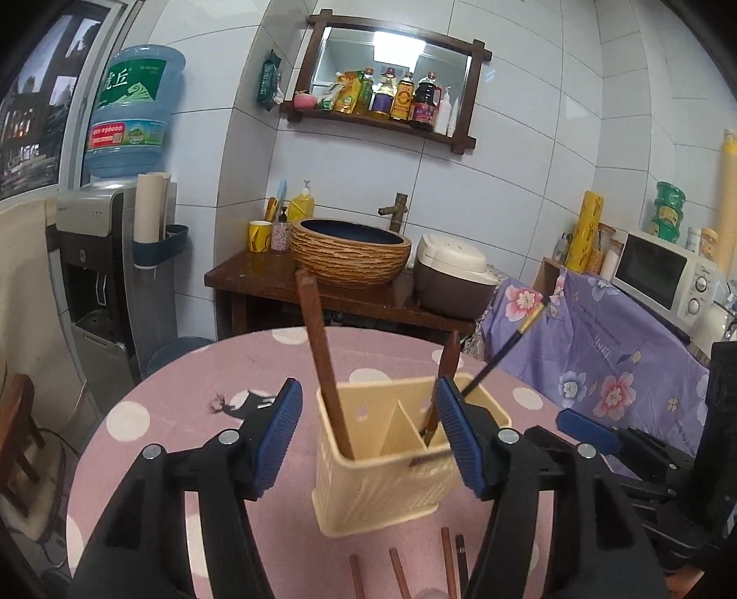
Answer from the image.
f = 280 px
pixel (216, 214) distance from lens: 70.7 centimetres
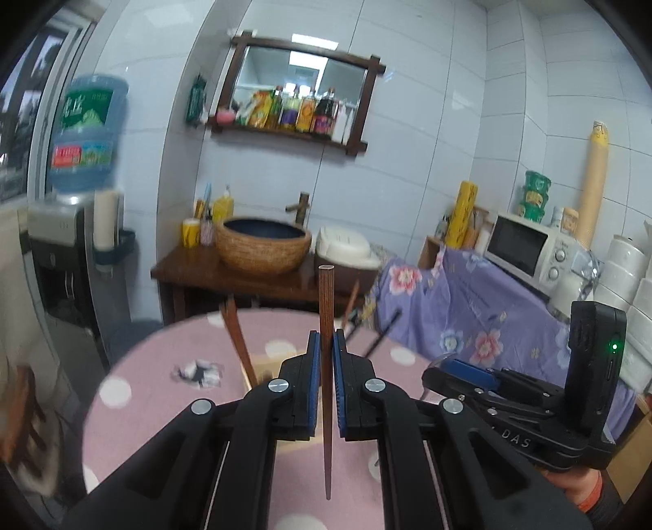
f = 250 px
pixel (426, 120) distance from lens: 110.0 centimetres
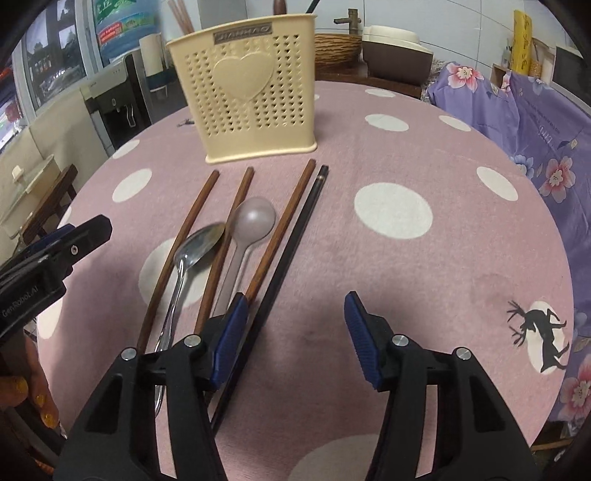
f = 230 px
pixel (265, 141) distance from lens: 23.3 centimetres
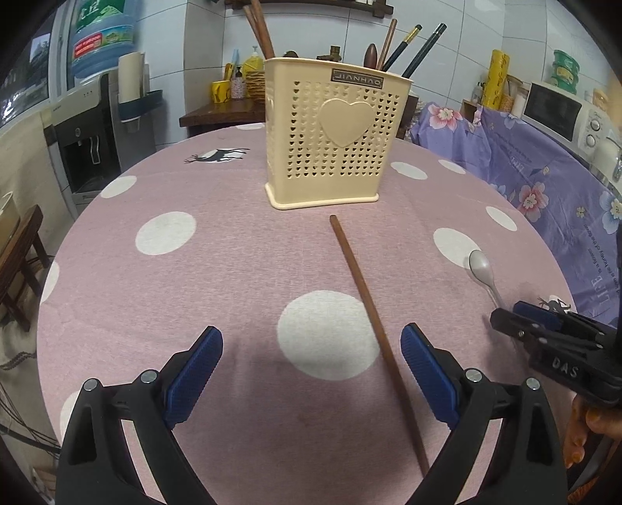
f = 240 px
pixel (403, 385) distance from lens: 12.9 centimetres
